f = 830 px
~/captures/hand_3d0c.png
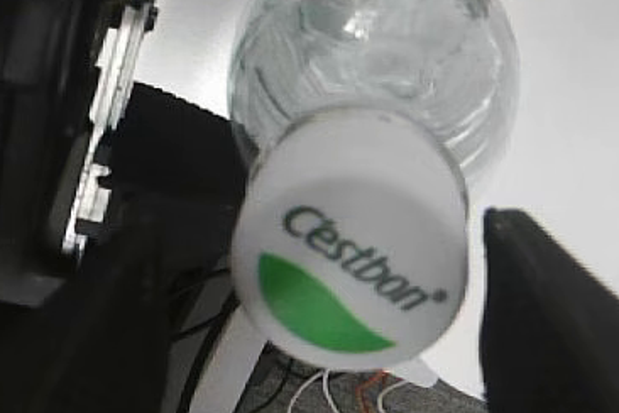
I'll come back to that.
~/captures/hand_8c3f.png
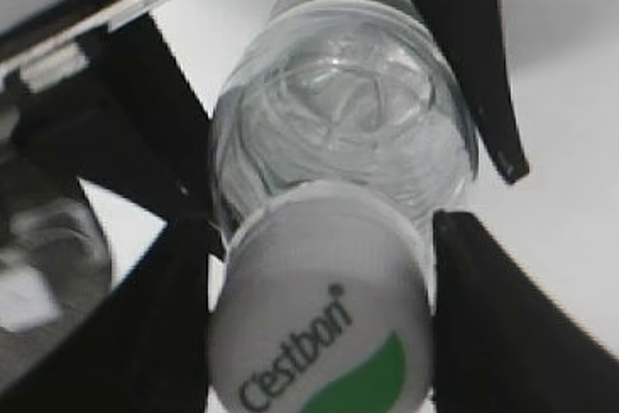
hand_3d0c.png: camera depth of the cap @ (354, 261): 4.0 inches.
